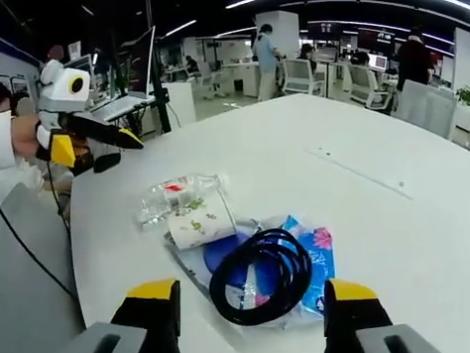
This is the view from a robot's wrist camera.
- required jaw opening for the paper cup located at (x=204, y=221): 5 cm
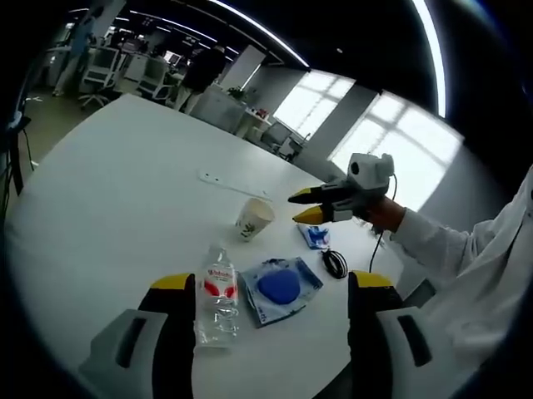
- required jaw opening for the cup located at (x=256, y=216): 6 cm
